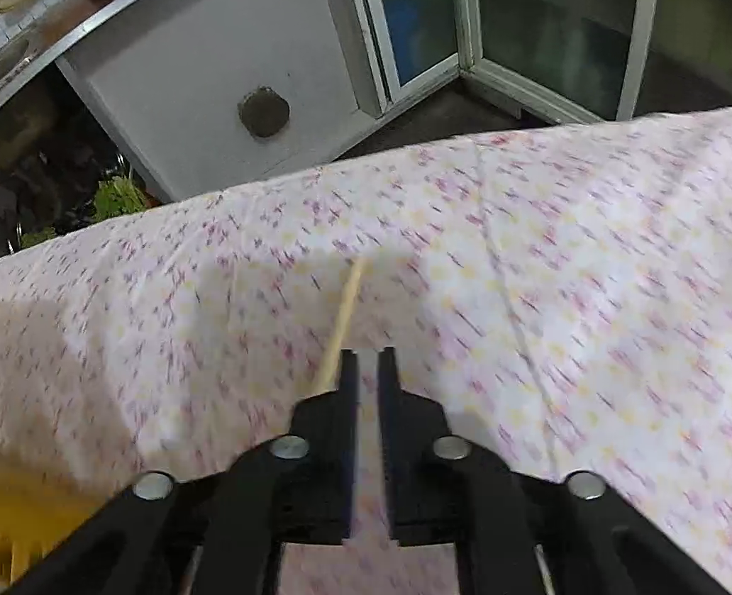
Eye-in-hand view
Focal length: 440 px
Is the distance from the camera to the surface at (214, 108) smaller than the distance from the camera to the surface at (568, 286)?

No.

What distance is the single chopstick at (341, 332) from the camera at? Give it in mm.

163 millimetres.

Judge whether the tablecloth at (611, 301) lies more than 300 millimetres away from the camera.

No.

